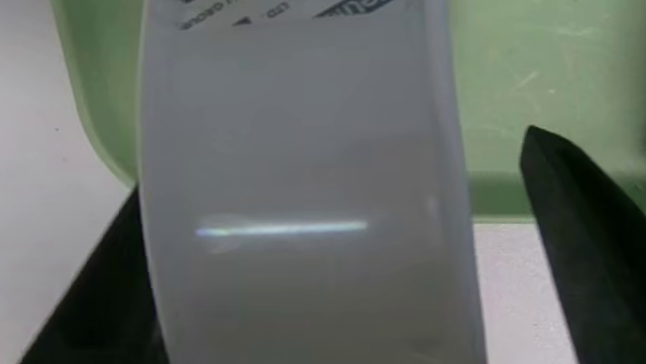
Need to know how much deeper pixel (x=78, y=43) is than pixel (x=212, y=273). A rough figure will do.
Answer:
roughly 4 inches
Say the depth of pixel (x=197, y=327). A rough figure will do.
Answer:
roughly 3 inches
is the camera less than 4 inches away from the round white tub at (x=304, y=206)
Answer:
yes
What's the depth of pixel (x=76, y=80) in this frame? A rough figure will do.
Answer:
roughly 7 inches
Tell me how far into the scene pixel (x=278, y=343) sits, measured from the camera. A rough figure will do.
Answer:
roughly 3 inches
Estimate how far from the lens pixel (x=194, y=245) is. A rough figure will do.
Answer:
roughly 3 inches
